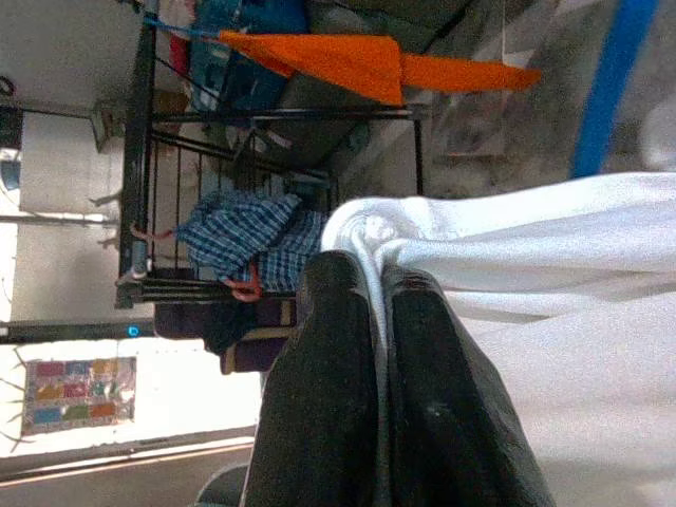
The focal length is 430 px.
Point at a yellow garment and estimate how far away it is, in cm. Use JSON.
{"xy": [370, 66], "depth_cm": 68.9}
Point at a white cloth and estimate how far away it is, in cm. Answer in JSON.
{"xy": [574, 252], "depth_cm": 10.7}
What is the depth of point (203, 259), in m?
0.686
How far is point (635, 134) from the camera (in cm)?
70.8
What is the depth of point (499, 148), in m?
0.976
